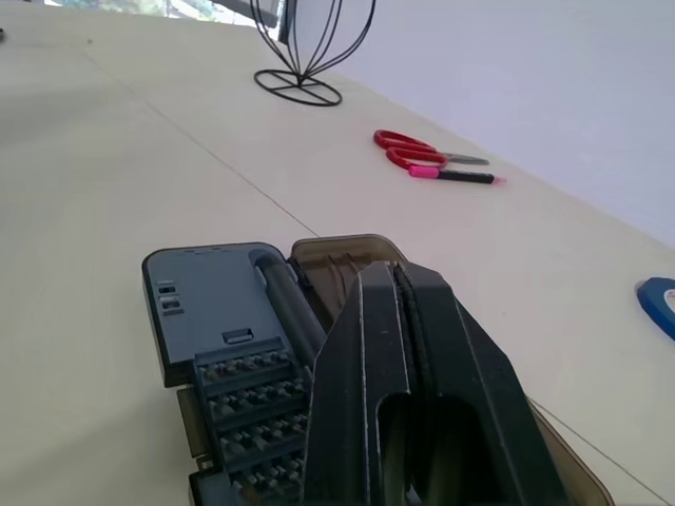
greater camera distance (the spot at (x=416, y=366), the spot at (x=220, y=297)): the spot at (x=220, y=297)
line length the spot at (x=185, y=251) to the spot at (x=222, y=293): 0.035 metres
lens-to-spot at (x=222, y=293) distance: 0.208 metres
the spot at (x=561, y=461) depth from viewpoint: 0.207 metres
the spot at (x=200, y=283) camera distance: 0.209 metres
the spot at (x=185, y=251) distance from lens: 0.222 metres
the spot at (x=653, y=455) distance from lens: 0.235 metres
